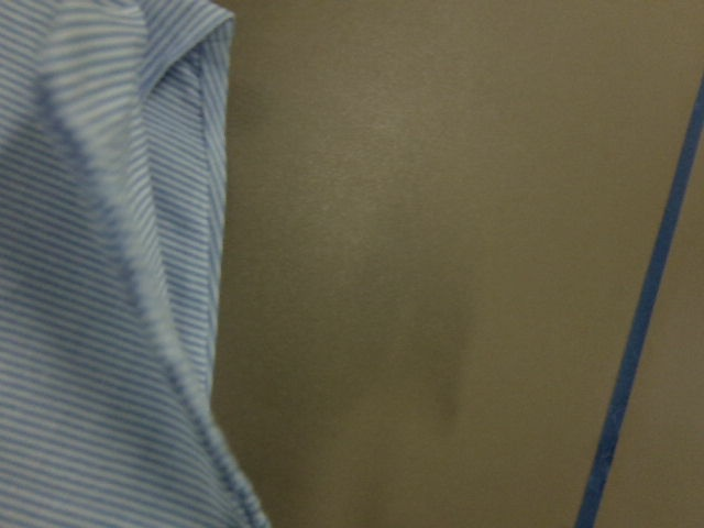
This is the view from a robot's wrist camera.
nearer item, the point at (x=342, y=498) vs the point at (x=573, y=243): the point at (x=342, y=498)
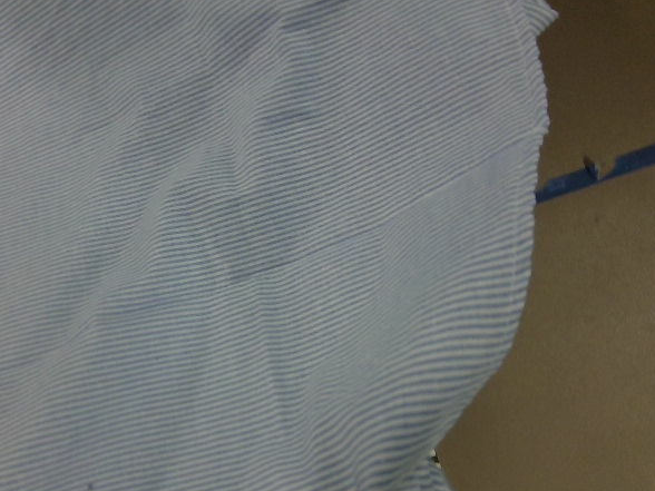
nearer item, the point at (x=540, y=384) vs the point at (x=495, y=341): the point at (x=495, y=341)
